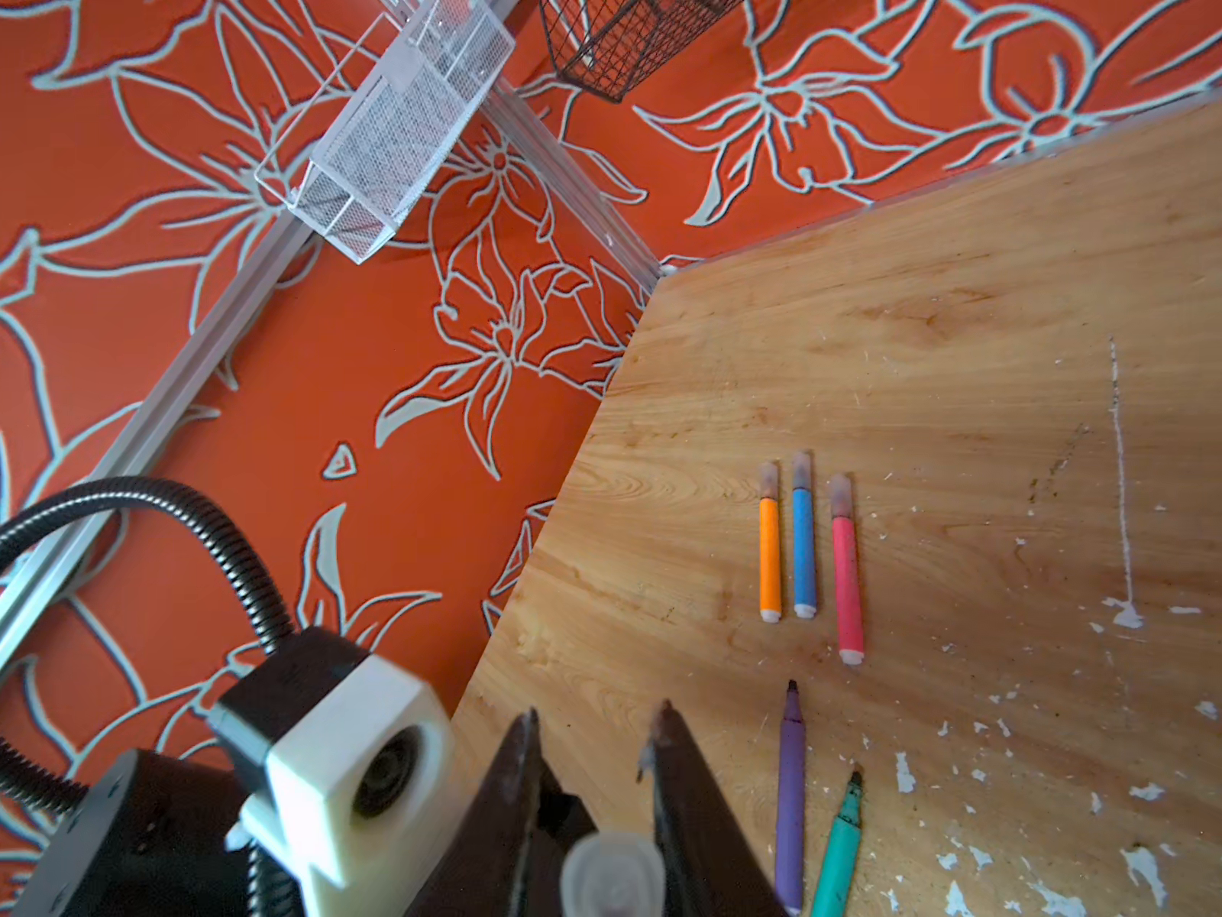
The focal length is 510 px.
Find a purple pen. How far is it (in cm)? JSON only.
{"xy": [793, 727], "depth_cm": 34.2}
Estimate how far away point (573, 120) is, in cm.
68.4
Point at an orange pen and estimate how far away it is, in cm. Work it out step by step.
Pixel: (767, 469)
Edge pixels: (767, 462), (771, 622)
Size in pixels = sqrt((771 - 767)^2 + (622 - 462)^2) = 160 px
Real size: about 13.6 cm
Distance from the camera = focal length * real size / size in pixels = 510 * 13.6 / 160 = 43.4 cm
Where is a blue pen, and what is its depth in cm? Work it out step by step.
Pixel: (803, 529)
Edge pixels: (802, 452), (806, 618)
Size in pixels = sqrt((806 - 802)^2 + (618 - 452)^2) = 166 px
Real size: about 13.5 cm
Distance from the camera = focal length * real size / size in pixels = 510 * 13.5 / 166 = 41.5 cm
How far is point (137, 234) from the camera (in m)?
0.49
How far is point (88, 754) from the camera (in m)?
0.48
